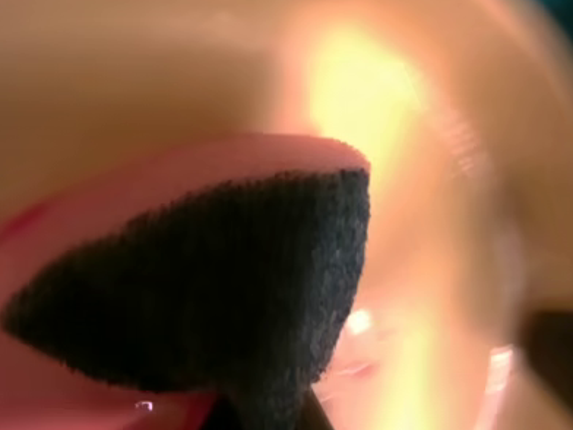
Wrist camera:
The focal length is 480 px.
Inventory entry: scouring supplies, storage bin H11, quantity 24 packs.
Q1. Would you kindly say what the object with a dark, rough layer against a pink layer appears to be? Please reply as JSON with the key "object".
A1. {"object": "sponge"}

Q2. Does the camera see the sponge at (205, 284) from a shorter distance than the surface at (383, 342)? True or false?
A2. true

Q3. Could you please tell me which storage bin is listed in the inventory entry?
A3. Bin H11.

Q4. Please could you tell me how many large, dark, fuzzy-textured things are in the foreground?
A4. One.

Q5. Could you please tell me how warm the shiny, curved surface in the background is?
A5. Can't tell from the photo.

